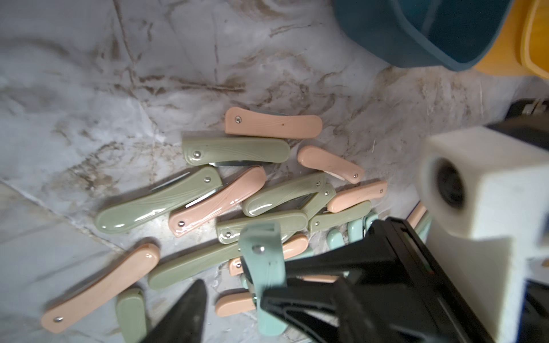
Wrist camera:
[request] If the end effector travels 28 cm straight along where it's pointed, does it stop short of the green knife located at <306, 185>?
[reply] no
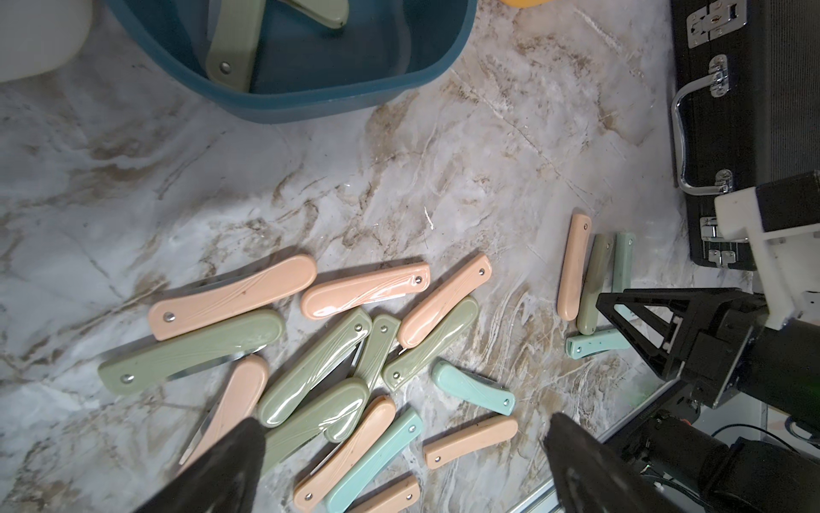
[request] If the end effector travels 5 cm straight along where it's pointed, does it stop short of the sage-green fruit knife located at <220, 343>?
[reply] yes
